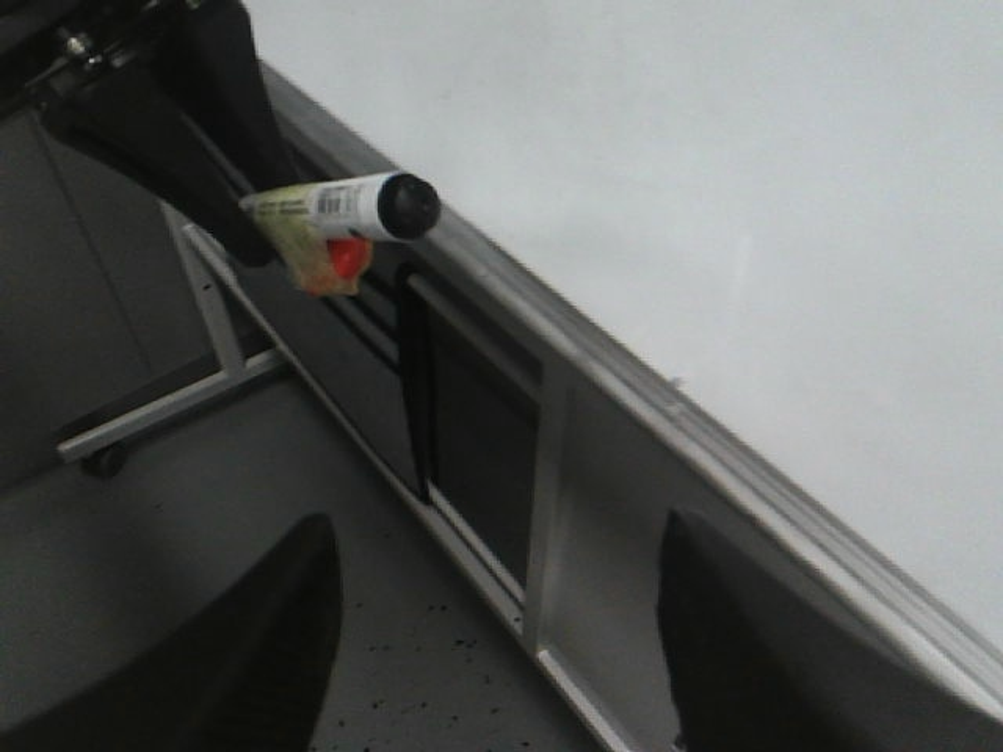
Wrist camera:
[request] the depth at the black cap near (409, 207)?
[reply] 19 centimeters
